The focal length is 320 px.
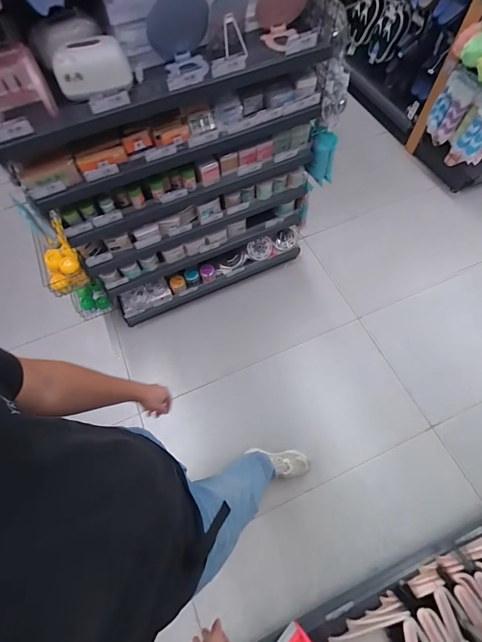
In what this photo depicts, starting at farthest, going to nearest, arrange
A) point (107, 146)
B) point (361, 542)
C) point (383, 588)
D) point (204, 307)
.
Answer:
1. point (204, 307)
2. point (361, 542)
3. point (383, 588)
4. point (107, 146)

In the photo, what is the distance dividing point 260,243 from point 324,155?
544 millimetres

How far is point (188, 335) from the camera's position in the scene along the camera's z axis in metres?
1.913

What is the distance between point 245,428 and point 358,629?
80.4 centimetres

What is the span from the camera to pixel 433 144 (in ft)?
6.690

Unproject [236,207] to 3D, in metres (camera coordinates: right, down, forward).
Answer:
(-0.019, -0.500, 1.390)

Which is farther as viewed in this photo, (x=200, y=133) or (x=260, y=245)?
(x=260, y=245)

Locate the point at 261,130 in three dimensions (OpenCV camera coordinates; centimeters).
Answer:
(7.0, -65.8, 109.3)

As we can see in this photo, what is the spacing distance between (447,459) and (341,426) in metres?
0.447

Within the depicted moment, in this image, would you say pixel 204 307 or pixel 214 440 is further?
pixel 204 307

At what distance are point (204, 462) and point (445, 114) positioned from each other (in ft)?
7.618

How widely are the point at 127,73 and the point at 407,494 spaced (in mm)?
1797

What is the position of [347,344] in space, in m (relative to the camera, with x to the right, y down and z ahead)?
(0.562, 0.126, 1.668)

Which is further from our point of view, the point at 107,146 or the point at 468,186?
the point at 468,186

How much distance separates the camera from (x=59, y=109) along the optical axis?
86.1 centimetres

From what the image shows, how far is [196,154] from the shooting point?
1071mm

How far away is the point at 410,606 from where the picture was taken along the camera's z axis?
3.259 ft

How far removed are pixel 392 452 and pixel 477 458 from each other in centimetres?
34.6

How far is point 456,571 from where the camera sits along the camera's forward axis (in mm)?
1034

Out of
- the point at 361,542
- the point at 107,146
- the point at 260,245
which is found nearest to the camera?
the point at 107,146

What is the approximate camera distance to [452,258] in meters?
2.029

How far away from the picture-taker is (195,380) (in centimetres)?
182.7

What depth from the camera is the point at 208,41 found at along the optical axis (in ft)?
2.957
